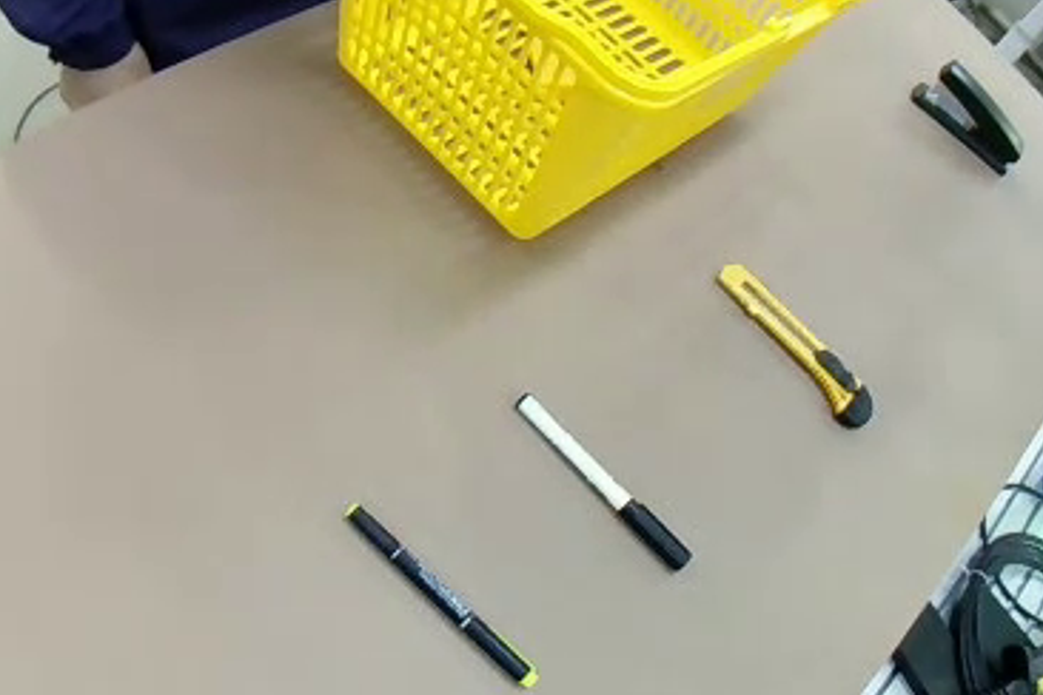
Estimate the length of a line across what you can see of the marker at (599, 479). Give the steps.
Physical size ≈ 13.5 cm
Edges: (520, 400), (683, 563)
Size in the image = sqrt((683 - 520)^2 + (563 - 400)^2) = 231 px
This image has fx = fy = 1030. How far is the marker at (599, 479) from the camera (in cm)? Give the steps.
Distance = focal length * physical size / size in the image = 1030 * 13.5 / 231 = 60.2 cm
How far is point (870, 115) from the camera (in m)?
0.846
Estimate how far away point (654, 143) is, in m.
0.641
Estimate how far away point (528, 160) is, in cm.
57.4
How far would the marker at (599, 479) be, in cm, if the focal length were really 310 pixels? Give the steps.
Distance = focal length * physical size / size in the image = 310 * 13.5 / 231 = 18.1 cm
